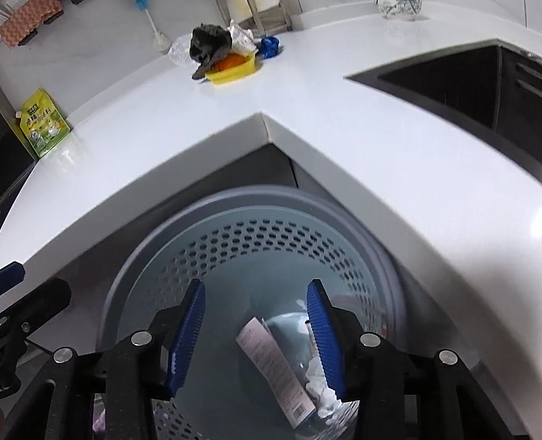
Prompt: Estimate the distance that separates point (434, 42) and the pink box at (276, 370). Use m. Leave out the unit.
Response: 0.54

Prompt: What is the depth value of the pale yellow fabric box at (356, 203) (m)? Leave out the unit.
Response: No pale yellow fabric box in this image.

Prompt: Where in the image can you see the bin?
Response: (131, 260)

